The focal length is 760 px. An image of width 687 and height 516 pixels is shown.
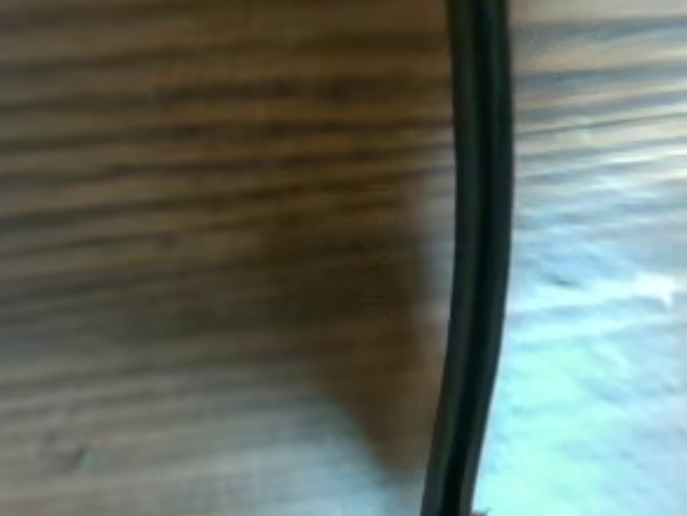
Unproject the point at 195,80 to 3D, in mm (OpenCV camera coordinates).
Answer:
(-14, -17, 76)

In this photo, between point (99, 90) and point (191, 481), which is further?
point (191, 481)

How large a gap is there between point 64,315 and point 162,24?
0.114 feet

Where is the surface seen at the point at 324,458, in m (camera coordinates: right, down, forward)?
(-0.002, 0.026, 0.098)

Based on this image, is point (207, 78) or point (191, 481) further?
point (191, 481)

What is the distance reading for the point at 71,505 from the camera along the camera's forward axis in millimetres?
103

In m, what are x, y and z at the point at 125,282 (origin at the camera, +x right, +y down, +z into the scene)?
(-0.023, 0.003, 0.087)

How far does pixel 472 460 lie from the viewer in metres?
0.092

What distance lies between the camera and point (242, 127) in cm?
7.8

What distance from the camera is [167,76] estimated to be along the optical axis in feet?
0.250

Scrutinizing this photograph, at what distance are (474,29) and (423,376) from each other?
0.041 metres

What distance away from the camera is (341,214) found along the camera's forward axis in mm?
82

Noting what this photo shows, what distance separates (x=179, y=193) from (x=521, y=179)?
3.5cm

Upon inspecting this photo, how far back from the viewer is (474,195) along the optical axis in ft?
0.262

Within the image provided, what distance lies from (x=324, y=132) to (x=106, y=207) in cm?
2.4

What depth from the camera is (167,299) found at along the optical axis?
88 mm

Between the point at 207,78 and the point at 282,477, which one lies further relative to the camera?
the point at 282,477

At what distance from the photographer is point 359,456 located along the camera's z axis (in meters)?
0.098

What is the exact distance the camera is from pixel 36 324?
0.295 ft

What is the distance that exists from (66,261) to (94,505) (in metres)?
0.036
